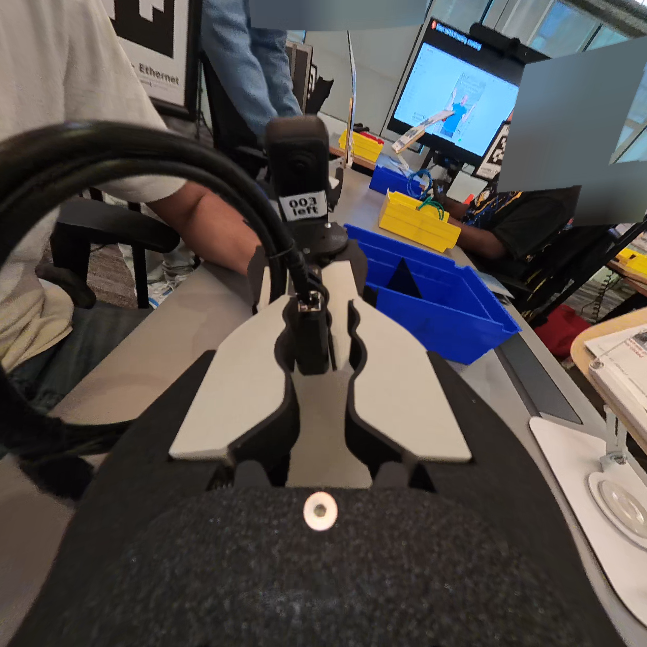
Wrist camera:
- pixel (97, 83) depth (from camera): 11 in
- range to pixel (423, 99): 121 in
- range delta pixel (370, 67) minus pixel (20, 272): 146 in
